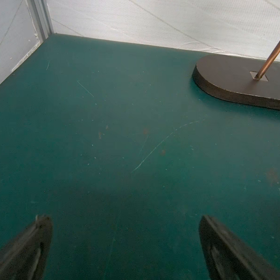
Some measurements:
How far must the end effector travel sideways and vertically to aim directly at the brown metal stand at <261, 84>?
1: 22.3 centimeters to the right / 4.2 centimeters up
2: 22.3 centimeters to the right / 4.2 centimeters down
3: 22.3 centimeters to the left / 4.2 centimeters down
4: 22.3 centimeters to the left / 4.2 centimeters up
1: 22.3 centimeters to the right / 4.2 centimeters up
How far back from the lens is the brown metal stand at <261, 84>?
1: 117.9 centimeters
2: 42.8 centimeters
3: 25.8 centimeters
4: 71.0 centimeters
3: 25.8 centimeters
